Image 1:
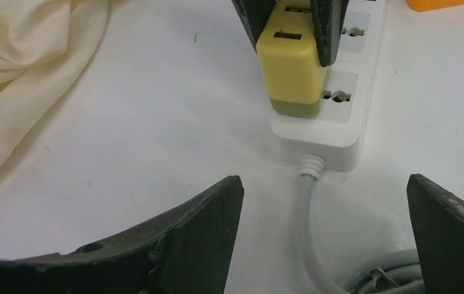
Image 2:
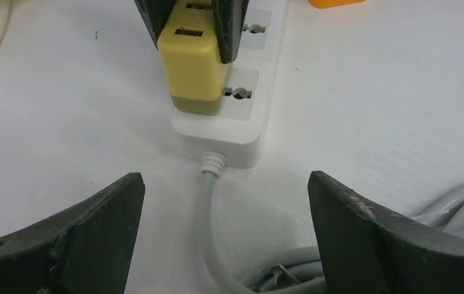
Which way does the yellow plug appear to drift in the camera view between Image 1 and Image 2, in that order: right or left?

left

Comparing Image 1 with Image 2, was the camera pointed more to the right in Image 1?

no

